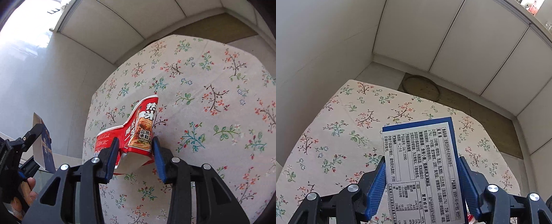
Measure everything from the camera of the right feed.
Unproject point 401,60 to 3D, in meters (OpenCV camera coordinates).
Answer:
(-0.082, -0.336, 0.921)

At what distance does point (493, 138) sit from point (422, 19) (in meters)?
0.847

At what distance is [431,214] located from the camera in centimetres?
8.4

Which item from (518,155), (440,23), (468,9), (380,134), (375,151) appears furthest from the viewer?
(518,155)

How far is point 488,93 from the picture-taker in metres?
0.951

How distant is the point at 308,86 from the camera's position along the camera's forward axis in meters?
0.406

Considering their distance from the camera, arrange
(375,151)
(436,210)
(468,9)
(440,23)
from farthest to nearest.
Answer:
(440,23) → (468,9) → (375,151) → (436,210)

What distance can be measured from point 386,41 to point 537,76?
104.2cm

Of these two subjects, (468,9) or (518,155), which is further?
(518,155)

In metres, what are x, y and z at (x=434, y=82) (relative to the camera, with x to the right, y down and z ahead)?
(0.140, -0.210, 1.001)

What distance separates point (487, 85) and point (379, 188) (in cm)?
100.2

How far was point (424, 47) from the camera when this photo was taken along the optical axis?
2.723 feet

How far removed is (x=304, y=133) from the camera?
255 mm

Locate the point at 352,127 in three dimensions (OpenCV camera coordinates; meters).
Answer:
(-0.136, 0.032, 0.303)

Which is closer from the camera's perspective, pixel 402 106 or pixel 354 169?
pixel 354 169

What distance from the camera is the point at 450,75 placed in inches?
36.51

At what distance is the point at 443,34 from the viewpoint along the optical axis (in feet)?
2.466

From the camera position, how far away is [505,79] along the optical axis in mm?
838

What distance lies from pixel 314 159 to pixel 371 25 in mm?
731

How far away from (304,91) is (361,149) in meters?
0.322

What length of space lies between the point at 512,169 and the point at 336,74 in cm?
110.4

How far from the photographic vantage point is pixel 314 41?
0.340 metres
